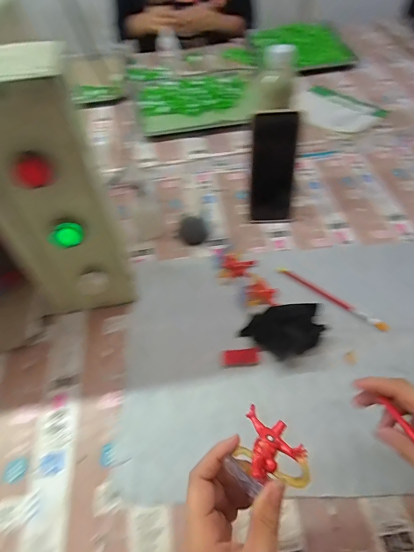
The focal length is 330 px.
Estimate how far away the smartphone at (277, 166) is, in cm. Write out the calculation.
Opposite edges: (276, 111), (271, 221)
Physical size parallel to the image plane: about 16.5 cm
Apparent size = sqrt((276 - 271)^2 + (221 - 111)^2) = 110 px
Depth = focal length * physical size / apparent size = 330 * 16.5 / 110 = 49.5 cm
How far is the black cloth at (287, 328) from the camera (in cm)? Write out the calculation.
Opposite edges: (237, 335), (317, 309)
Physical size parallel to the image plane: about 10.0 cm
Apparent size = sqrt((317 - 237)^2 + (335 - 309)^2) = 84 px
Depth = focal length * physical size / apparent size = 330 * 10.0 / 84 = 39.3 cm
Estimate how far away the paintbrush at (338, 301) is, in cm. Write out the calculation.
Opposite edges: (282, 269), (388, 330)
Physical size parallel to the image plane: about 16.4 cm
Apparent size = sqrt((388 - 282)^2 + (330 - 269)^2) = 122 px
Depth = focal length * physical size / apparent size = 330 * 16.4 / 122 = 44.4 cm
